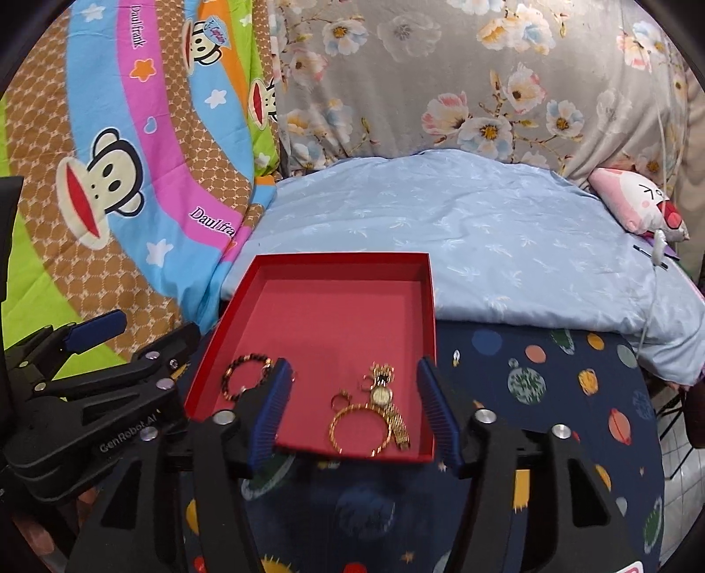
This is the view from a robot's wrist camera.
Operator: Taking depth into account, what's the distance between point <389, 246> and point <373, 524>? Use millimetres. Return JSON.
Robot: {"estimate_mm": 404}
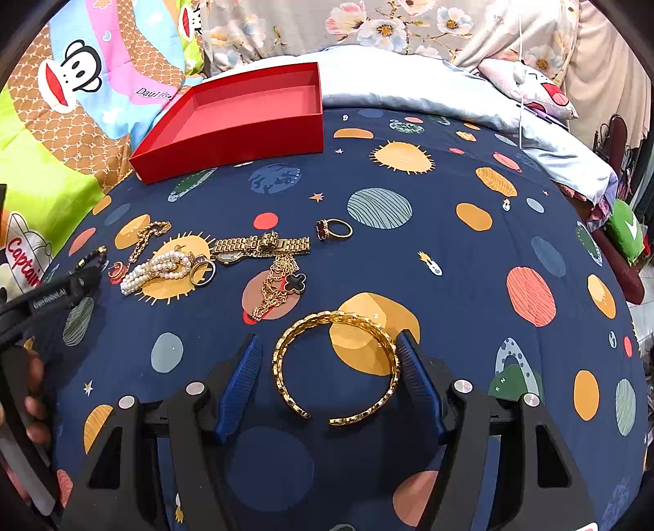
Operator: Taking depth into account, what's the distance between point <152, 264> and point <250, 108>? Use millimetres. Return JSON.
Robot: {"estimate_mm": 314}
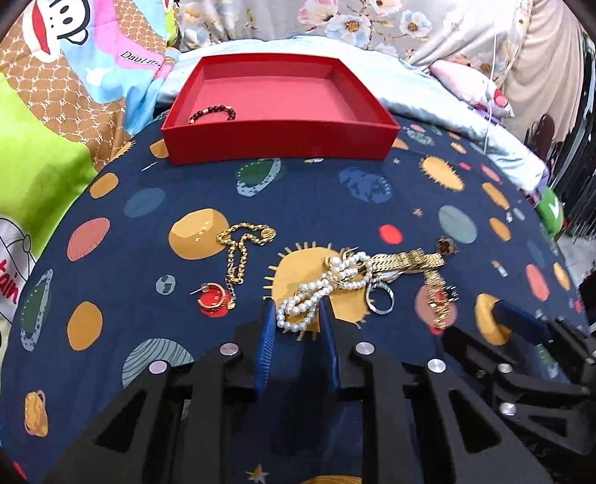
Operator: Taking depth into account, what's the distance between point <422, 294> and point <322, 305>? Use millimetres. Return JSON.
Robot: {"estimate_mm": 82}
